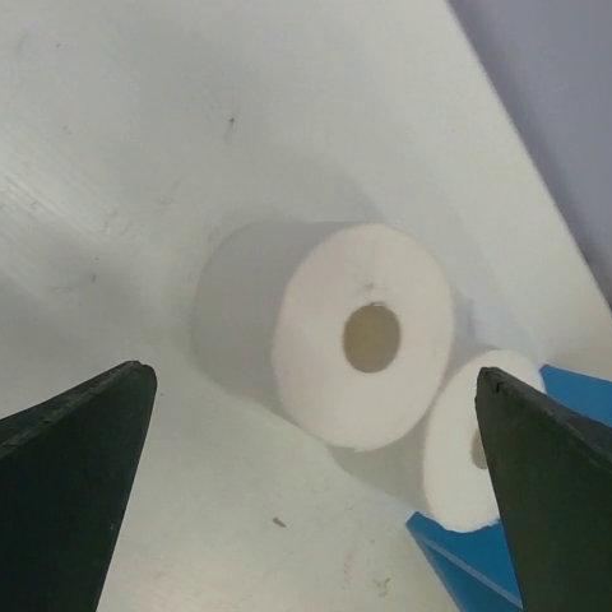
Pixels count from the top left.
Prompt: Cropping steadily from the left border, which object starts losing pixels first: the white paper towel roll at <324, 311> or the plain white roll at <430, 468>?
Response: the white paper towel roll

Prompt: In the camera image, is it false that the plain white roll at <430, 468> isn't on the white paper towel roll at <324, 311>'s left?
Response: no

